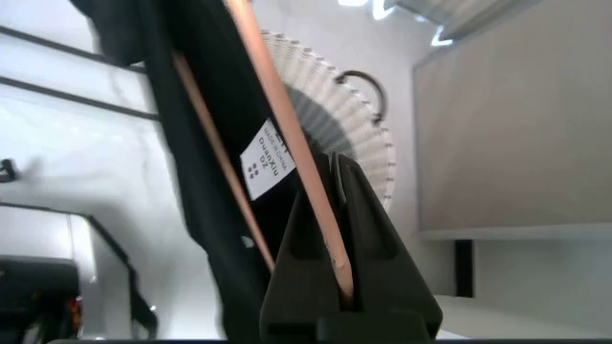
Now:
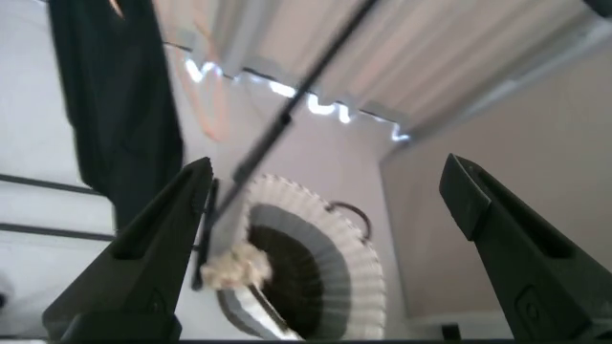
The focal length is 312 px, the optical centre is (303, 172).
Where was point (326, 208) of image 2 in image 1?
[336, 80]
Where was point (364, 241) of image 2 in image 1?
[377, 121]
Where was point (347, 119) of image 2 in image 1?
[382, 15]
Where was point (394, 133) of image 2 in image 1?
[436, 37]
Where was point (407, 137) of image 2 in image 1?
[451, 41]
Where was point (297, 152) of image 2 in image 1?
[319, 43]
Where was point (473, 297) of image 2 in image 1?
[495, 212]
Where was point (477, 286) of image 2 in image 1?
[502, 200]
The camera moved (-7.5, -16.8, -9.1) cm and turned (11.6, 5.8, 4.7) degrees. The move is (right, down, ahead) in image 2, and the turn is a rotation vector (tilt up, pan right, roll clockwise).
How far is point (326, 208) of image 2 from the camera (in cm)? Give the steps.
Same point in image 1: (336, 80)
Lens distortion: small
Without the rotation = (336, 80) rotated by (-11.6, -5.8, -4.7) degrees = (299, 145)
Shift in y = 145 - 208 = -63 px
Pixels from centre = 145 - 172 = -27 px
Depth = (focal length · move down - pixels from centre · move ahead) / shift = (312 · (-16.8) - (-27) · (-9.1)) / (-63) = (-5241.6 - 245.7) / (-63) = -5487.3 / (-63) = 87.1 cm
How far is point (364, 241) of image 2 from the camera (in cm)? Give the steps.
Same point in image 1: (377, 121)
Lens distortion: small
Without the rotation = (377, 121) rotated by (-11.6, -5.8, -4.7) degrees = (342, 181)
Shift in y = 181 - 241 = -60 px
Pixels from centre = 181 - 172 = 9 px
Depth = (focal length · move down - pixels from centre · move ahead) / shift = (312 · (-16.8) - 9 · (-9.1)) / (-60) = (-5241.6 - (-81.9)) / (-60) = -5159.7 / (-60) = 86.0 cm
